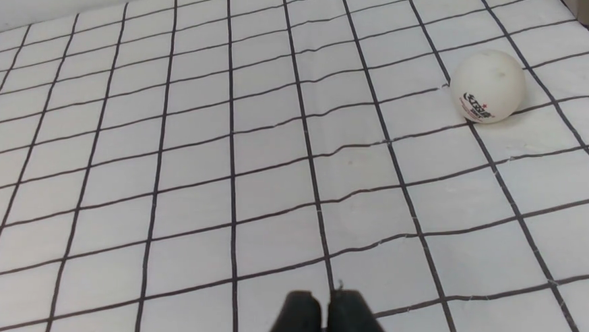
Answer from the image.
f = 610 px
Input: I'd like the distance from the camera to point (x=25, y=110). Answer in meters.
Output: ~0.455 meters
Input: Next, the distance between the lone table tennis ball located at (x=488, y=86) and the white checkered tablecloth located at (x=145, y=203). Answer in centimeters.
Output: ~19.9 centimeters
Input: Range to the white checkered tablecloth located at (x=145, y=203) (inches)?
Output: ~13.8 inches
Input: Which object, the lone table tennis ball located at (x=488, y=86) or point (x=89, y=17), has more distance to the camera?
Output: Point (x=89, y=17)
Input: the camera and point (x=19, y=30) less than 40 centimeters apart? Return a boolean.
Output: False
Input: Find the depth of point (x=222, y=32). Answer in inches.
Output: ~19.1 inches
